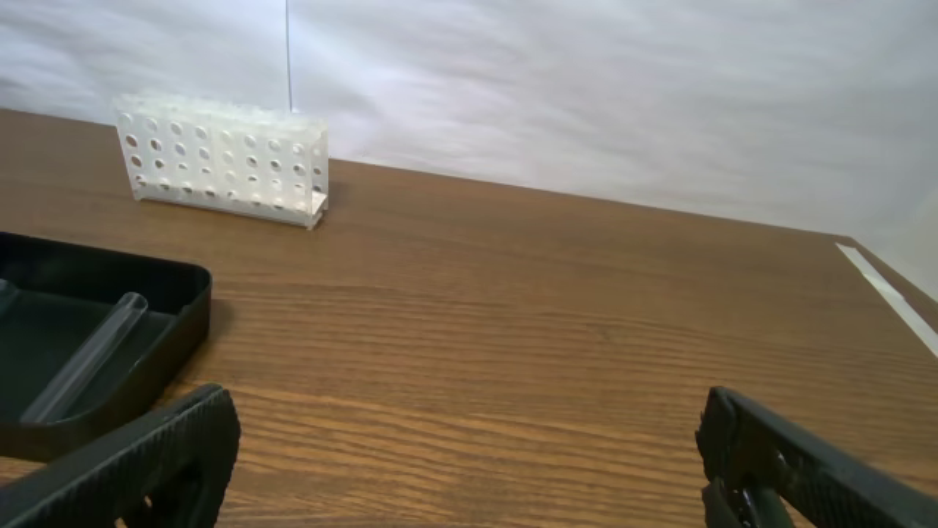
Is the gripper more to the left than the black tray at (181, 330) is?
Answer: Nope.
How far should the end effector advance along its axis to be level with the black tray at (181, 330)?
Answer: 16 centimetres forward.
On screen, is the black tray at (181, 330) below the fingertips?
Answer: Nope.
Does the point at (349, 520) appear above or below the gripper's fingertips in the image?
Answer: Below.
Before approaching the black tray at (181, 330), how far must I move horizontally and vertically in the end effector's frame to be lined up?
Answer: 18 centimetres left, 10 centimetres down.
